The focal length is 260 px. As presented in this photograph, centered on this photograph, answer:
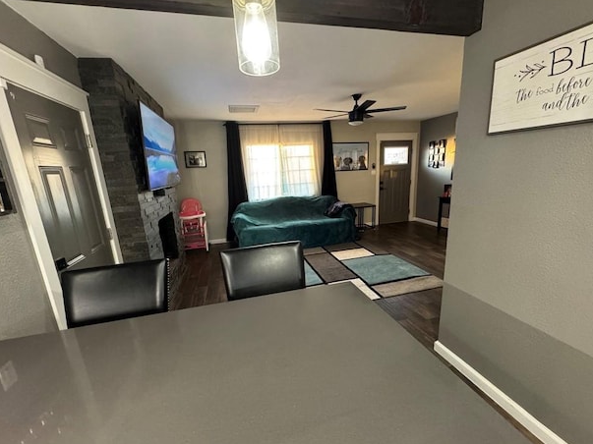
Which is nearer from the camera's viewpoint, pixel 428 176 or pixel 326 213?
pixel 326 213

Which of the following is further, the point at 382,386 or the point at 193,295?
the point at 193,295

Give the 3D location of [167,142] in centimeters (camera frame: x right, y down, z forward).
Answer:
(-166, -102, 335)

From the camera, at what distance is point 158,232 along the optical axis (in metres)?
2.96

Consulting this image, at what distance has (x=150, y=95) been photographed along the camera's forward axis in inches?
125

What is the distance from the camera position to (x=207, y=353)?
84 cm

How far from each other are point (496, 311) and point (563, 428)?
0.55 m

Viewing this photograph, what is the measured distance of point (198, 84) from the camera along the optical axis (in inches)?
113

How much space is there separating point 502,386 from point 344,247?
3060mm

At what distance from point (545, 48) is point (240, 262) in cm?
174

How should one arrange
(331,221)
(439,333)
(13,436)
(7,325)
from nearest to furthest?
(13,436) → (7,325) → (439,333) → (331,221)

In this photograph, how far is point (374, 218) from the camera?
5961 mm

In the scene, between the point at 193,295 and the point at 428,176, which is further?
the point at 428,176

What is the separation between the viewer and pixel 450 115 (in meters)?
5.20

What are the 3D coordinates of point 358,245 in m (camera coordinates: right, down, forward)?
(1.09, 0.41, 4.60)

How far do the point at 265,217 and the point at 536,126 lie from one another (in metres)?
4.13

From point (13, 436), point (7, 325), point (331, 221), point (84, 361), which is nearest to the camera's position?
point (13, 436)

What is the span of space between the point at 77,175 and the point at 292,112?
329 centimetres

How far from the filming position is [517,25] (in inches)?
51.3

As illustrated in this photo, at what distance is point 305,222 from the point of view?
4.54 metres

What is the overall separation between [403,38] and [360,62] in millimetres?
470

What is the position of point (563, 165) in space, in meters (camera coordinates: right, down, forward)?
(1.18, -0.25, 1.17)

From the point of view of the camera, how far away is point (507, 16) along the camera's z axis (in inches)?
52.8
